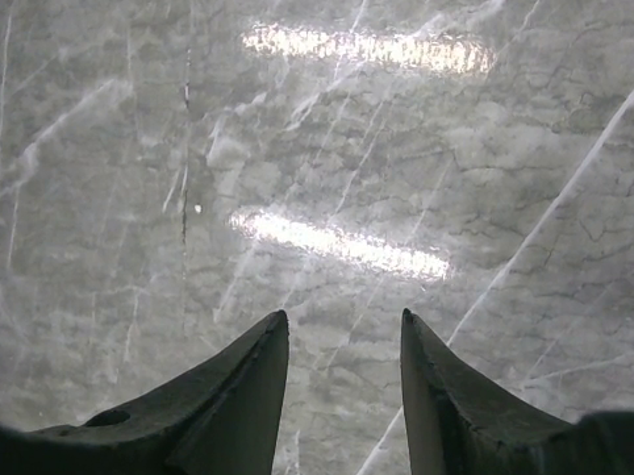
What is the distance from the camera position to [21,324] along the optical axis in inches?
14.07

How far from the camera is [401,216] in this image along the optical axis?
21.9 cm

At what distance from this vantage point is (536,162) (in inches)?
7.46

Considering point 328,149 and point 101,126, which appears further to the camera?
point 101,126

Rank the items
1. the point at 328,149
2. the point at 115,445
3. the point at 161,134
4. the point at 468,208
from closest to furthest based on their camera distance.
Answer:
the point at 115,445
the point at 468,208
the point at 328,149
the point at 161,134

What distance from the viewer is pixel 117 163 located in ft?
0.939

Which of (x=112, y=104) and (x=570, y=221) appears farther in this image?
(x=112, y=104)

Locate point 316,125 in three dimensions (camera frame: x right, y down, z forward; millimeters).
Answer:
(0, -49, 228)

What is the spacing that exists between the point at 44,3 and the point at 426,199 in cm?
22.7

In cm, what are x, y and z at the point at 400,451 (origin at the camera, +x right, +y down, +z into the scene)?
(4.1, 10.4, 24.3)

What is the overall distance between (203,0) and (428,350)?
0.659ft

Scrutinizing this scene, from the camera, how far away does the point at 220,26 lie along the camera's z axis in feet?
0.788

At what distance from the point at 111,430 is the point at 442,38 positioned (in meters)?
0.180

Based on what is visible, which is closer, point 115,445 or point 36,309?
point 115,445

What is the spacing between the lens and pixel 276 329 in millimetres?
133

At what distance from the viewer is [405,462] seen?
0.243 metres

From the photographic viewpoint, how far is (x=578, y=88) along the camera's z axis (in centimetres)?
17.8

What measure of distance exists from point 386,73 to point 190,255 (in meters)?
0.138

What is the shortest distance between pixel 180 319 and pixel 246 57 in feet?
0.468

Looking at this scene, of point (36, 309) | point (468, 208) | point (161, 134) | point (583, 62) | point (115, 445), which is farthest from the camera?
point (36, 309)

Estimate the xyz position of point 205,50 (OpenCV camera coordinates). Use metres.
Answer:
(-0.051, -0.086, 0.246)

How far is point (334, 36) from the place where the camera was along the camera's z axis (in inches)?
8.52

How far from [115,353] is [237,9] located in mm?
210
